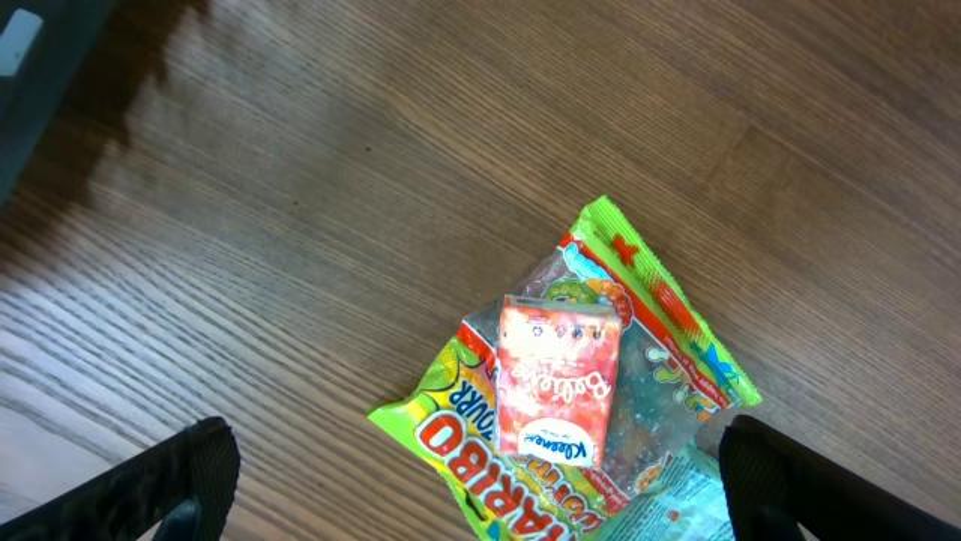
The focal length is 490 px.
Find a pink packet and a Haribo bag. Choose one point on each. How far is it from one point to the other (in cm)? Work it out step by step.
Pink packet: pixel (559, 343), depth ≈ 20.8 cm
Haribo bag: pixel (529, 498), depth ≈ 24.9 cm
Offset in the image plane ≈ 8.6 cm
Depth offset = 24.9 - 20.8 = 4.1 cm
Straight-line distance = √(offset in the image plane² + depth offset²) = √(8.6² + 4.1²) = 9.5 cm
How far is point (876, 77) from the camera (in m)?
0.258
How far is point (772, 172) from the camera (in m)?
0.261
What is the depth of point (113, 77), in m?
0.231
